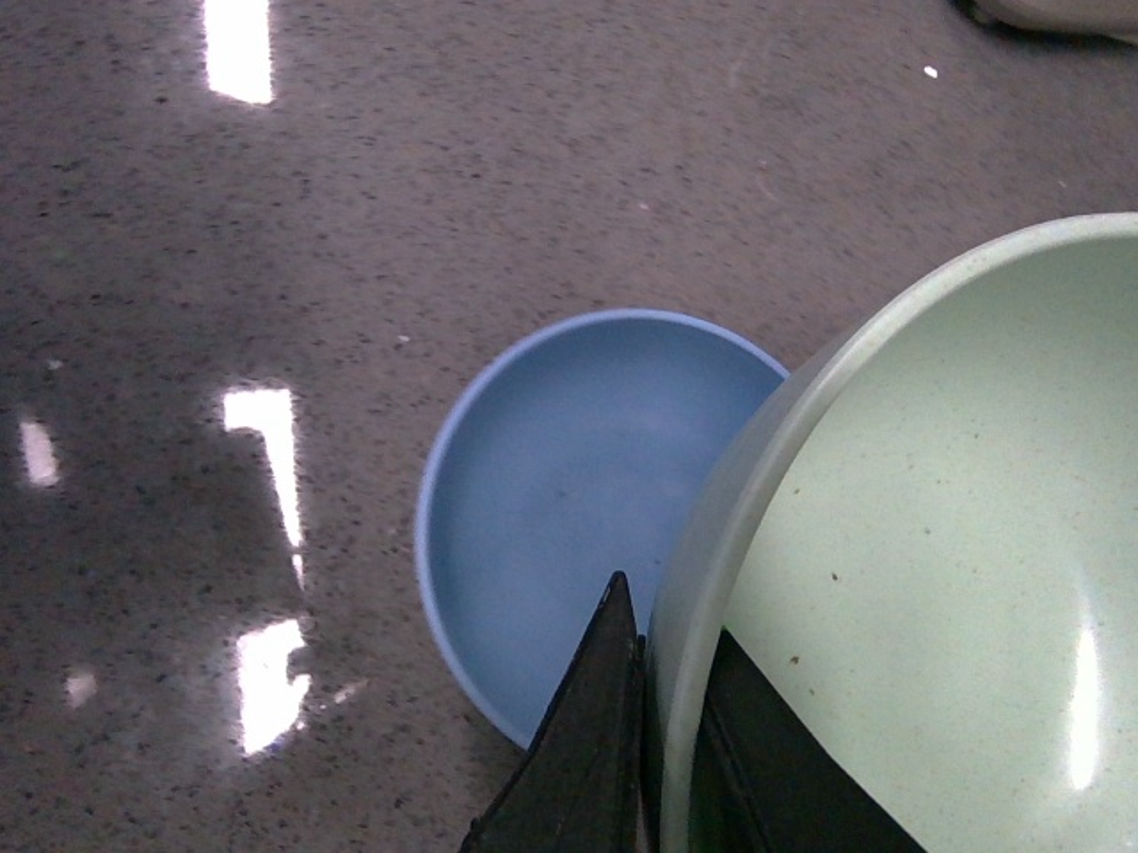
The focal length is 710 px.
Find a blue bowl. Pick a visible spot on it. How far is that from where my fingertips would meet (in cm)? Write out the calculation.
Where the fingertips would meet: at (625, 594), depth ≈ 10.0 cm
Blue bowl: at (575, 454), depth ≈ 22.5 cm
Forward = object depth − fingertip depth = 22.5 − 10.0 = 12.5 cm
Right of the fingertips ≈ -0.6 cm
Down from the fingertips ≈ -1.7 cm
Distance = √(forward² + right² + down²) = √(12.5² + (-0.6)² + (-1.7)²) = 12.6 cm
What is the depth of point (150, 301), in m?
0.23
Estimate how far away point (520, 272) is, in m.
0.26
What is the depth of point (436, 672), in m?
0.22
